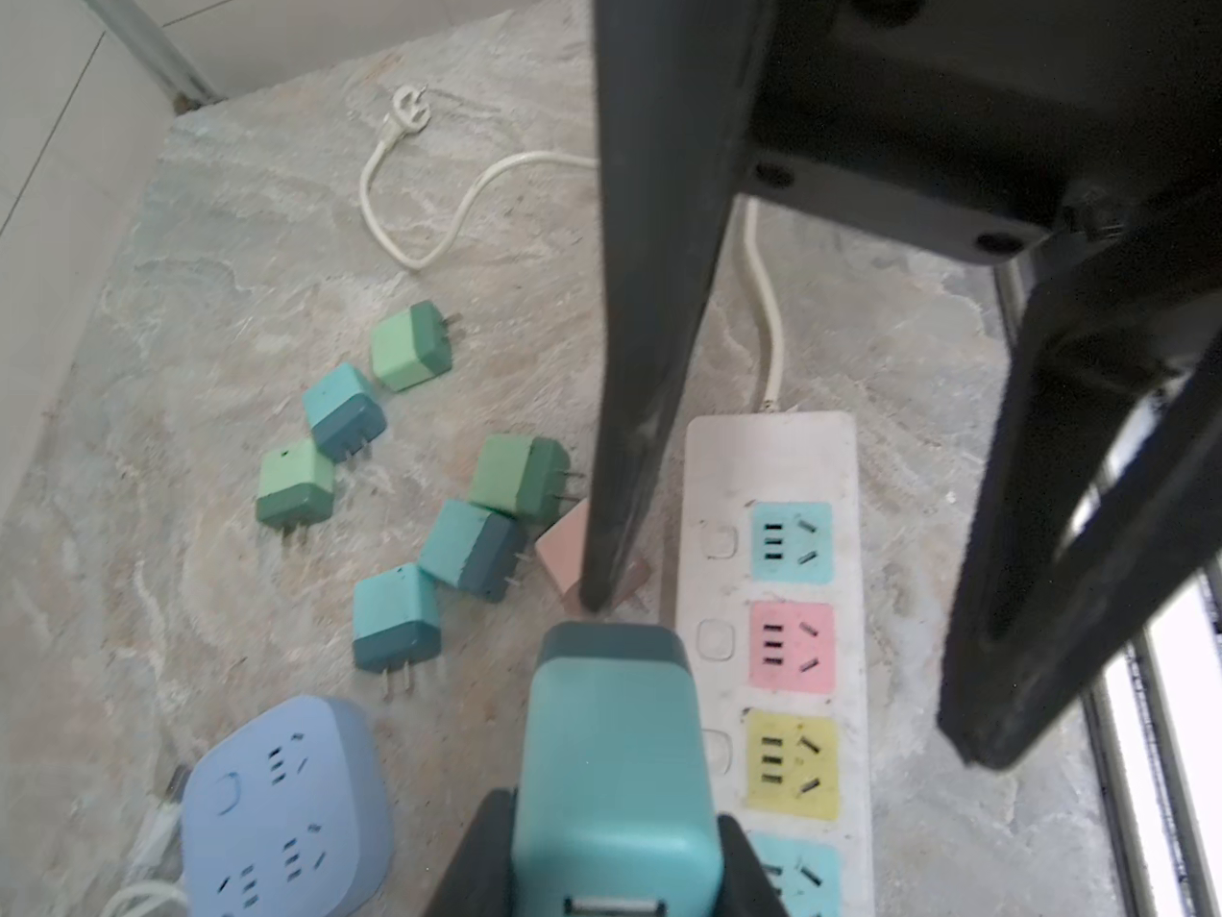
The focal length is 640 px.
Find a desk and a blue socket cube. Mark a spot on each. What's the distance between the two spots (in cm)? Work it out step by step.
Desk: at (132, 458), depth: about 49.6 cm
Blue socket cube: at (285, 829), depth: about 30.9 cm
Offset across the image: about 26.5 cm
Depth offset = 49.6 - 30.9 = 18.7 cm
Distance = sqrt(offset across the image^2 + depth offset^2) = sqrt(26.5^2 + 18.7^2) = 32.4 cm
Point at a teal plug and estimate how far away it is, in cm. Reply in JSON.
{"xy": [612, 732], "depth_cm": 8.8}
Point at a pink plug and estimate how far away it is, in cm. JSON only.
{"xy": [559, 545], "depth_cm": 32.5}
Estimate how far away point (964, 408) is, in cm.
31.3
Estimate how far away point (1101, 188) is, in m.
0.090
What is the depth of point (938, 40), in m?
0.073
